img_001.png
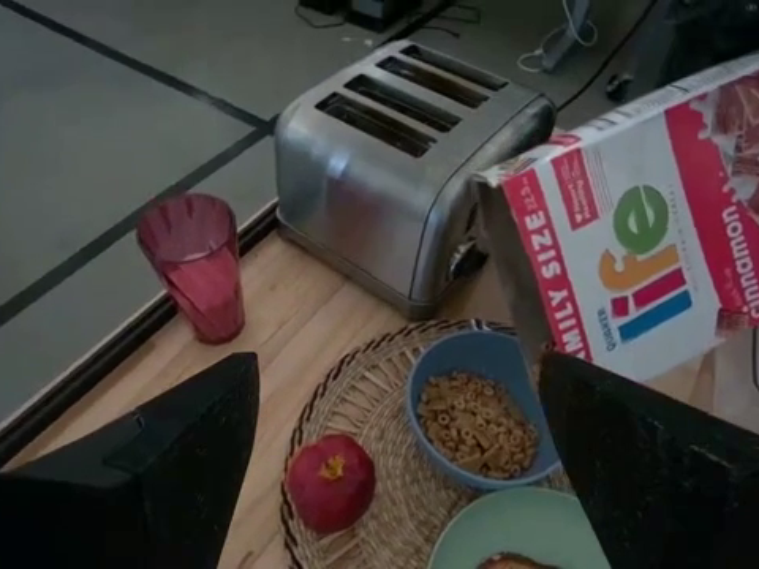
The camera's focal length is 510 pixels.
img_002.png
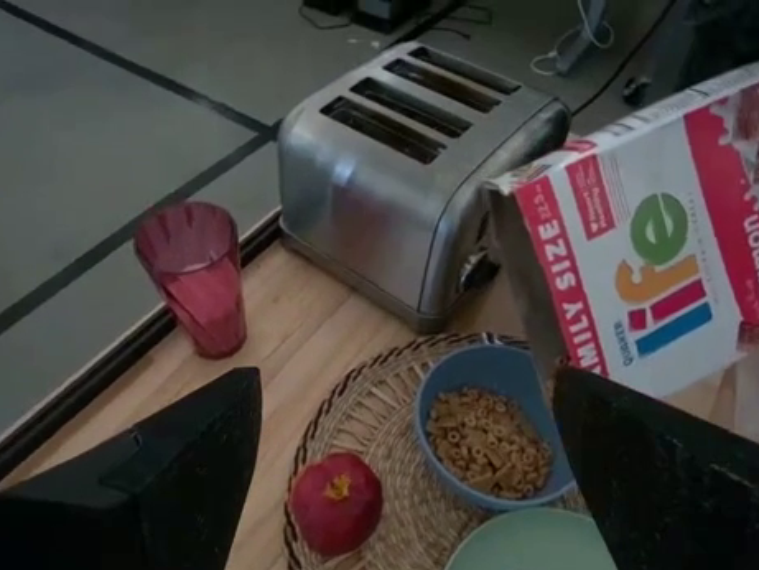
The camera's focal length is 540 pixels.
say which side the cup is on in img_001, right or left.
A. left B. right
A
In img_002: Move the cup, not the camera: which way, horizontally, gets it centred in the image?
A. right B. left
A
